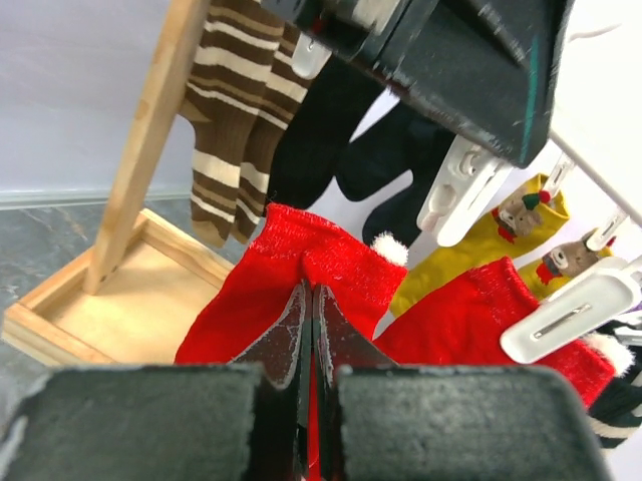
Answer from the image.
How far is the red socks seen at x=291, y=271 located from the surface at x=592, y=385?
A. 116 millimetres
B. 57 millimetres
A

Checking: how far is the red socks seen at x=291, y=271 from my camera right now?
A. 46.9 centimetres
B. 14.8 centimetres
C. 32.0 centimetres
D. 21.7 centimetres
B

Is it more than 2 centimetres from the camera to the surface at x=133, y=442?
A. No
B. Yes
B

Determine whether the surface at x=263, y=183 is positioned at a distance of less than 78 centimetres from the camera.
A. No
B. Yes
B

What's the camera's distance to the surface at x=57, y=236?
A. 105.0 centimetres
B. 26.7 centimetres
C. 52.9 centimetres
C

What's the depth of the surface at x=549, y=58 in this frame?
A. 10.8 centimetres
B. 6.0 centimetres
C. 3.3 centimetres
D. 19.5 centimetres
A

